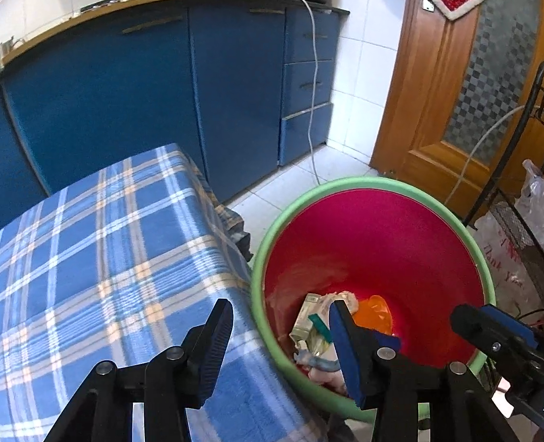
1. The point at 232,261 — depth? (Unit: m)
0.241 metres.
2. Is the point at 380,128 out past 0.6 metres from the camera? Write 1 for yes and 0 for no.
1
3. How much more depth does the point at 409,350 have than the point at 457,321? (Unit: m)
0.204 metres.
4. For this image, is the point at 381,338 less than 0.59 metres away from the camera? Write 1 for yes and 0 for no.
1
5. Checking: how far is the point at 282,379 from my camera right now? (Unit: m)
0.126 metres.
